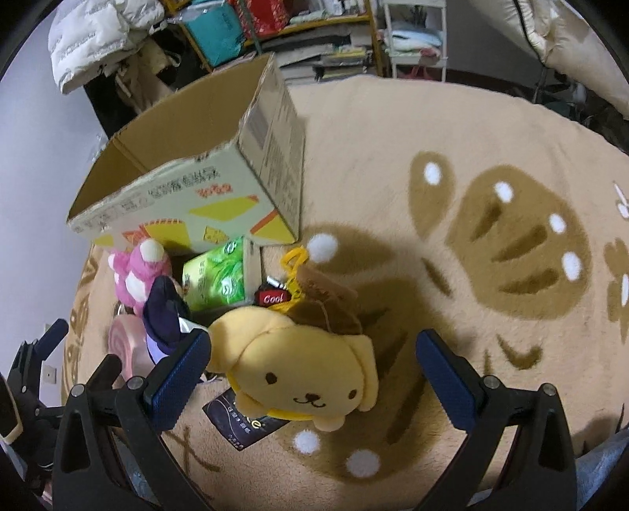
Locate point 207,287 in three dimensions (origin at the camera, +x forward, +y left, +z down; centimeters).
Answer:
(17.6, 8.3, 2.1)

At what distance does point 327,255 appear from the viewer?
19.5 centimetres

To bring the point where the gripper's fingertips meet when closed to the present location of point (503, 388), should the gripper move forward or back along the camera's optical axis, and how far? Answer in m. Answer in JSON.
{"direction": "back", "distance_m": 0.075}

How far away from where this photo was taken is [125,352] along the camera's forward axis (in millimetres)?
155

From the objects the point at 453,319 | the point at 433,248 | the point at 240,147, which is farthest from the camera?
the point at 433,248

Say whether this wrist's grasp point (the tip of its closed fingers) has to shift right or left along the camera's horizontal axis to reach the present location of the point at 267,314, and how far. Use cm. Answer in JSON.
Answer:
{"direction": "left", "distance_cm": 2.6}

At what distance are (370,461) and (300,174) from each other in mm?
256

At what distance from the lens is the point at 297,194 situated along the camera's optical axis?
207mm

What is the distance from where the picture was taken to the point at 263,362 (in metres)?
0.115

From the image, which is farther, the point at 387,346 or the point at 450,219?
the point at 450,219

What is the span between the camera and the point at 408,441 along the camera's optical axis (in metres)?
0.128

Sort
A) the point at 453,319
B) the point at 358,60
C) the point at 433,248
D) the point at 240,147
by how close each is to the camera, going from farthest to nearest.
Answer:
the point at 358,60
the point at 433,248
the point at 453,319
the point at 240,147

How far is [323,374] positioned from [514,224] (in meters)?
0.200

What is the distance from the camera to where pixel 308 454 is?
14.5cm

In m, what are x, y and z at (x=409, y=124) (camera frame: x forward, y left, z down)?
(0.232, -0.111, -0.157)

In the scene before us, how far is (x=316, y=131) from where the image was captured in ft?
0.855

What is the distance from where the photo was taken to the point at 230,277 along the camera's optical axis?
171 millimetres

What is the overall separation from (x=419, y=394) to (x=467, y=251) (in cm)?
11.5

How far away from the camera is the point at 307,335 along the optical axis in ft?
0.411

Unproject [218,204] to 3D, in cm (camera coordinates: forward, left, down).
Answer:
(15.1, 6.4, -3.7)

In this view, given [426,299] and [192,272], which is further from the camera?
[192,272]

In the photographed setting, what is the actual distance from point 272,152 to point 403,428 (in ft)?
0.699

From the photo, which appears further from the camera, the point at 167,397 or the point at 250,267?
the point at 250,267

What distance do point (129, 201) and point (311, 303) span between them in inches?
5.75

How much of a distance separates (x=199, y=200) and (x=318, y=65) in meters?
0.958

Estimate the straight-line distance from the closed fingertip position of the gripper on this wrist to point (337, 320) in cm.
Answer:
1.3

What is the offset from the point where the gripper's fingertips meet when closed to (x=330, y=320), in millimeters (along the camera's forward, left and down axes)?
(3, -8, -4)
